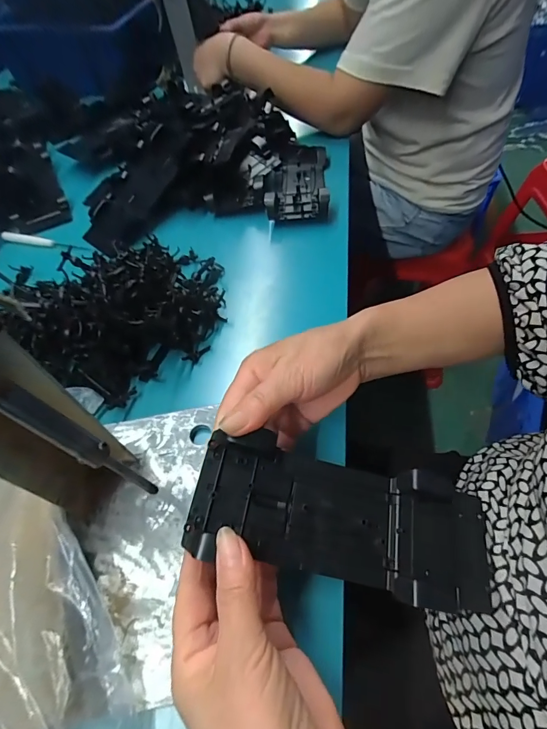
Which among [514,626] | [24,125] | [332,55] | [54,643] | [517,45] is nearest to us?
[54,643]

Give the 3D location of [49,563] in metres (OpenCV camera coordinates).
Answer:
(-0.143, 0.128, 0.242)

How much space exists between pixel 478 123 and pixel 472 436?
809 millimetres

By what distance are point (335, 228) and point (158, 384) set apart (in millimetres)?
300

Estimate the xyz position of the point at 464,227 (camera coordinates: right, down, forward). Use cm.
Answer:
(39.0, -27.9, 77.3)

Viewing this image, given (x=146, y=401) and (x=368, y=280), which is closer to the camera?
(x=146, y=401)

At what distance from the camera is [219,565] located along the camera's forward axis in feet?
0.655

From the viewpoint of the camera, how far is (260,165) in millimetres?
516

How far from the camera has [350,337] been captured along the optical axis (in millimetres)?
264

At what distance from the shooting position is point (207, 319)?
403 millimetres

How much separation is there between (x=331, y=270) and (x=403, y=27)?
312mm

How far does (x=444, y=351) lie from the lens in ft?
1.043

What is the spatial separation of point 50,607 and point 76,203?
531mm

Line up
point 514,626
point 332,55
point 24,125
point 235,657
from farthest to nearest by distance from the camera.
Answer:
point 332,55, point 24,125, point 514,626, point 235,657

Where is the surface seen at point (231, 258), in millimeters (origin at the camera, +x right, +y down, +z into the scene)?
(-50, -126, 452)

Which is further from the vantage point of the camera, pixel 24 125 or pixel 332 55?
pixel 332 55

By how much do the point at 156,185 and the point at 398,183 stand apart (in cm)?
45.3

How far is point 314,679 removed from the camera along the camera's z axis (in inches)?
7.82

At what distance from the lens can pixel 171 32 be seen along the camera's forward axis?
2.035ft

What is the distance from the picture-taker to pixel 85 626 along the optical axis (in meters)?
0.229

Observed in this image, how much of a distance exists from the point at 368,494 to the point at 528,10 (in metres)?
0.656

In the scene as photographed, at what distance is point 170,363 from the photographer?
0.376 meters

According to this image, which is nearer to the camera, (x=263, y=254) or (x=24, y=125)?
(x=263, y=254)
